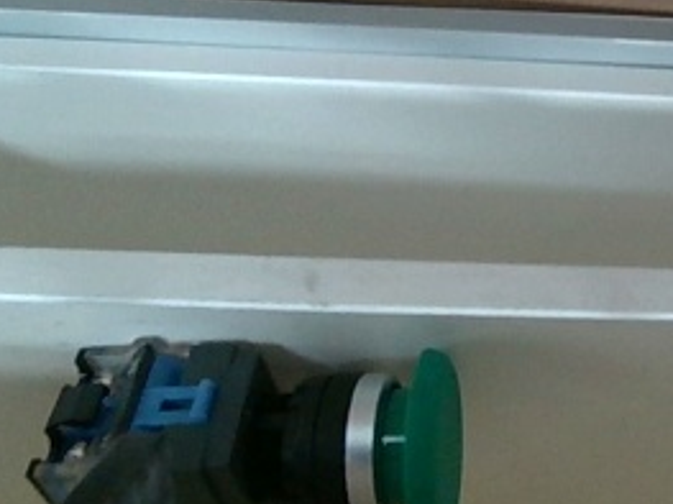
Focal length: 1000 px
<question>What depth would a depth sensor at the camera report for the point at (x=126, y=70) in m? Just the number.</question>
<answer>0.246</answer>
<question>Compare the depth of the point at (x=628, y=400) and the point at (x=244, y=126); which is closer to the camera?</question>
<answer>point at (x=628, y=400)</answer>
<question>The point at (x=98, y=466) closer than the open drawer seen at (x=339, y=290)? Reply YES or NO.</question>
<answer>YES</answer>
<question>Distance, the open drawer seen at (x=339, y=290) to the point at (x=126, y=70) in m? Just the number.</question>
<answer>0.087</answer>
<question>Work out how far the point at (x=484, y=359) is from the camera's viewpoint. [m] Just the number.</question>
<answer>0.201</answer>
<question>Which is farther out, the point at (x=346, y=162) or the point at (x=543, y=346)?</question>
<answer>point at (x=346, y=162)</answer>
